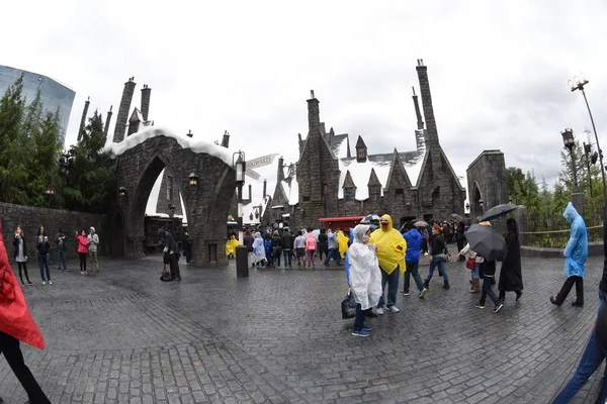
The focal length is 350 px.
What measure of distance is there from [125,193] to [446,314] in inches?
788

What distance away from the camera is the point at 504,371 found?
143 inches

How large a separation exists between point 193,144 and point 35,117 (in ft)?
32.7

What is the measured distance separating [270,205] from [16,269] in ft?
121

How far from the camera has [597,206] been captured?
1388 cm

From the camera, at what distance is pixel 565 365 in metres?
3.67

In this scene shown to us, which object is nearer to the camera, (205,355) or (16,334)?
(16,334)

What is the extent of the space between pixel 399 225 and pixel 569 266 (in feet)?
92.9

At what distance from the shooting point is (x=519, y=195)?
2005 centimetres

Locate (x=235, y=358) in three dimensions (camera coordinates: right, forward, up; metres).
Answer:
(-0.81, 4.20, -1.86)

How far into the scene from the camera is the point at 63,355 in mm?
4301

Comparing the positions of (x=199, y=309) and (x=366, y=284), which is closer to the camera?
(x=366, y=284)

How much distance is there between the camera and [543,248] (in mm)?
13547

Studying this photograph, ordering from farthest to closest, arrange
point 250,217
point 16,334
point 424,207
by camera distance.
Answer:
point 250,217 > point 424,207 > point 16,334

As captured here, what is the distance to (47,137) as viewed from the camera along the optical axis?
18.7 metres

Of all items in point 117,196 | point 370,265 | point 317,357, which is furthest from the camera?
point 117,196

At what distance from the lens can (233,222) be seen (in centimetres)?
4116

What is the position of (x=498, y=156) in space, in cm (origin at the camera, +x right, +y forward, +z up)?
(1039, 1886, 246)

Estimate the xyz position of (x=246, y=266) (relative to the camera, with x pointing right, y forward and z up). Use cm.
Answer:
(-199, 1227, -223)

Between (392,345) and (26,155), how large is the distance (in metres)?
18.9

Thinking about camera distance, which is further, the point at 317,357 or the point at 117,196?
the point at 117,196

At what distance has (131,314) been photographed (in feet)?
21.4

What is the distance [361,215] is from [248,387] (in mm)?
32508
